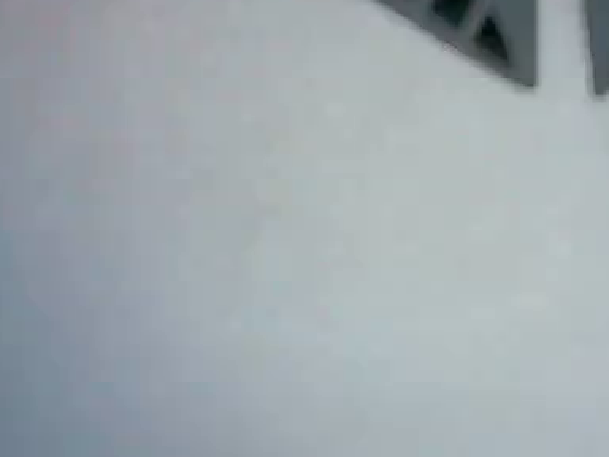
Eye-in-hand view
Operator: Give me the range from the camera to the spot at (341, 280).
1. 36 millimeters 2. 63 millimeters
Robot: 2
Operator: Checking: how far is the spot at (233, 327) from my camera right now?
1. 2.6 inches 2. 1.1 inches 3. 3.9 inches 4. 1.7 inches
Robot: 1
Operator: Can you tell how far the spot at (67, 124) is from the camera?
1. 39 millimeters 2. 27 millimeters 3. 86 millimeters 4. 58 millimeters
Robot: 4
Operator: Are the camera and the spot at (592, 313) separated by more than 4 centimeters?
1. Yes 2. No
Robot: 1
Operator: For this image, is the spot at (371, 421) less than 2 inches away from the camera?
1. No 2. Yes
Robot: 1
